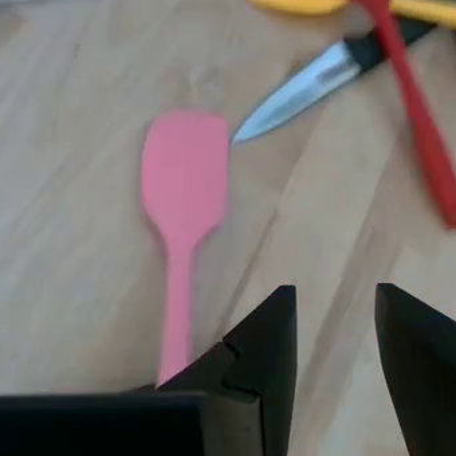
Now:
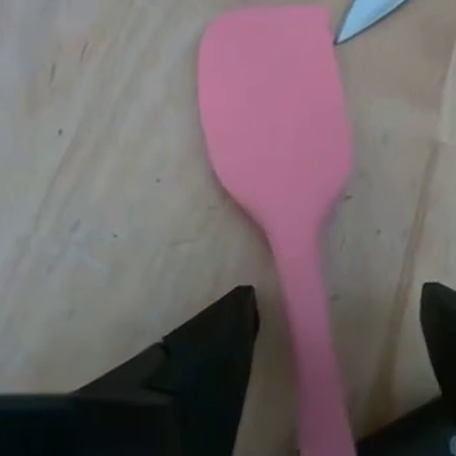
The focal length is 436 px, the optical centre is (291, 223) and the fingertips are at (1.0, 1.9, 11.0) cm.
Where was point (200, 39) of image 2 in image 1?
[150, 125]
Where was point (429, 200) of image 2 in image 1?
[266, 242]
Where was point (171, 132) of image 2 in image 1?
[119, 174]
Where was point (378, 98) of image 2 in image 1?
[247, 180]
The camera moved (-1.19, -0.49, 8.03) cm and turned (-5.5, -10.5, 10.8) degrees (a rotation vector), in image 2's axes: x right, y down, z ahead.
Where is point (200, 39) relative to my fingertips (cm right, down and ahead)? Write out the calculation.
Match in image 1: (150, 125)
Lens distortion: small
Without the rotation = (150, 125) rotated by (5.5, 10.5, -10.8) degrees = (212, 106)
Disparity in y = 106 - 39 = 67 px
Pixels from centre = 106 - 223 = -117 px
Depth = (focal length · move down - pixels from centre · move ahead) / disparity = (436 · (-0.49) - (-117) · 8.03) / 67 = (-213.64 - (-939.51)) / 67 = 725.87 / 67 = 10.8 cm
Right of the camera = (x - centre x) · depth / focal length = (200 - 291) · 10.8 / 436 = -2.3 cm
Down from the camera = (y - centre y) · depth / focal length = (39 - 223) · 10.8 / 436 = -4.6 cm
From the fingertips = (right, down, depth) - fingertips = (-2.3, -4.6, 10.8) - (1.0, 1.9, 11.0) = (-3.3, -6.5, -0.2) cm
Between the fingers? no
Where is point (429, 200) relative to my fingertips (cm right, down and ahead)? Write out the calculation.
Match in image 1: (266, 242)
Lens distortion: small
Without the rotation = (266, 242) rotated by (5.5, 10.5, -10.8) degrees = (346, 197)
Disparity in x = 346 - 429 = -83 px
Pixels from centre = 346 - 291 = 55 px
Depth = (focal length · move right - pixels from centre · move ahead) / disparity = (436 · (-1.19) - 55 · 8.03) / (-83) = (-518.84 - 441.65) / (-83) = -960.49 / (-83) = 11.6 cm
Right of the camera = (x - centre x) · depth / focal length = (429 - 291) · 11.6 / 436 = 3.7 cm
Down from the camera = (y - centre y) · depth / focal length = (200 - 223) · 11.6 / 436 = -0.6 cm
From the fingertips = (right, down, depth) - fingertips = (3.7, -0.6, 11.6) - (1.0, 1.9, 11.0) = (2.7, -2.5, 0.6) cm
Between the fingers? no
